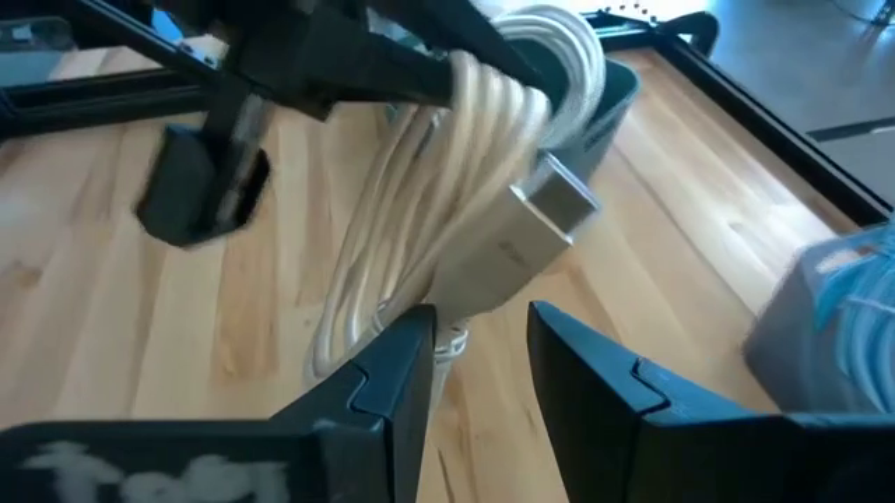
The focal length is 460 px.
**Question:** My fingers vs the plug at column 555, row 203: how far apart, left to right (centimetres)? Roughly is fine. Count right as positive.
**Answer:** 1

